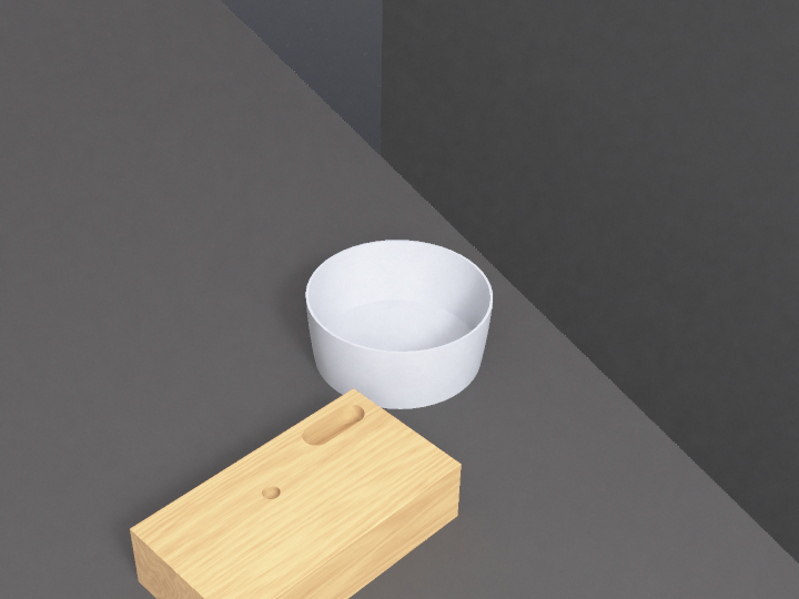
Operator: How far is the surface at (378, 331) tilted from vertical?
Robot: 90°.
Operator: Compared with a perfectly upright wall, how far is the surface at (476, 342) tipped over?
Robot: 4°.
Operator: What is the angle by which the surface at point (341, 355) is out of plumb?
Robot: 4°.
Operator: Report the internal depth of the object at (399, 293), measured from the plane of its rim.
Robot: 4.7cm.
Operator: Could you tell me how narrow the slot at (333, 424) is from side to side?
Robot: 1.6cm.
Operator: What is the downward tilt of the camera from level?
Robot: 37°.
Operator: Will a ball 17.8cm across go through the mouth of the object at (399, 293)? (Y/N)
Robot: N.
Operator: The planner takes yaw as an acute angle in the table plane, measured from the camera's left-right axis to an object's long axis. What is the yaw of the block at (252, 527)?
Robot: 45°.
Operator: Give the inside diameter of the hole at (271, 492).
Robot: 1.0cm.
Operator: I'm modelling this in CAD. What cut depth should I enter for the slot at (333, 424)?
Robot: 1.5cm.
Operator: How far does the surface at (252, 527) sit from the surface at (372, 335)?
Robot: 21.8cm.
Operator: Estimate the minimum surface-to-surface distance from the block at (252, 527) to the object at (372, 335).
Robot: 2.8cm.
